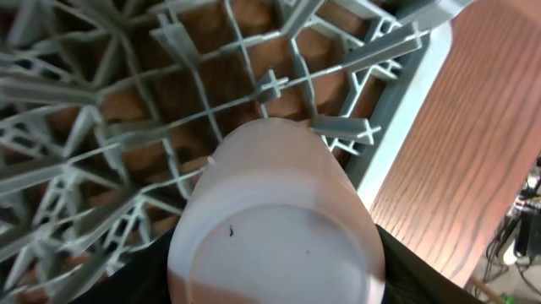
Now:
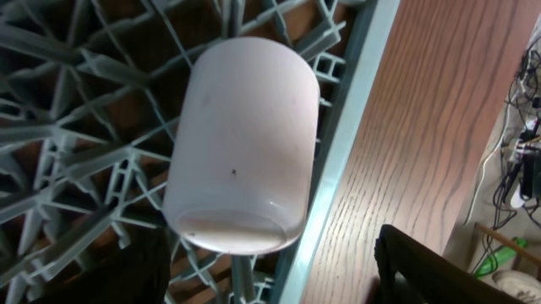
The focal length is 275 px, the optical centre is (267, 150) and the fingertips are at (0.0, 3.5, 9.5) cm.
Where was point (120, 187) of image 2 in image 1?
[121, 232]
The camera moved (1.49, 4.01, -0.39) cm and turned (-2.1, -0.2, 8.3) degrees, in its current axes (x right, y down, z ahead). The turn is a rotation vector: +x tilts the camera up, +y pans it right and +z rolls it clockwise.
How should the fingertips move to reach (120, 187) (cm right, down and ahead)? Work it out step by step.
Match in image 1: (121, 232)
Lens distortion: small
Corrected for the turn = (121, 232) rotated by (2.1, 0.2, -8.3) degrees = (136, 241)
Shift in y = 241 - 187 = 54 px
Pixels from centre = 241 - 150 = 91 px
Depth = (focal length * move down - pixels from centre * move ahead) / shift = (275 * 4.01 - 91 * (-0.39)) / 54 = (1102.75 - (-35.49)) / 54 = 1138.24 / 54 = 21.1 cm
Right of the camera = (x - centre x) * depth / focal length = (120 - 267) * 21.1 / 275 = -11.3 cm
Down from the camera = (y - centre y) * depth / focal length = (187 - 150) * 21.1 / 275 = 2.8 cm
From the fingertips = (right, down, depth) - fingertips = (-11.3, 2.8, 21.1) - (0.0, 3.5, 9.5) = (-11.3, -0.7, 11.6) cm
Would the fingertips close on that exact spot? no
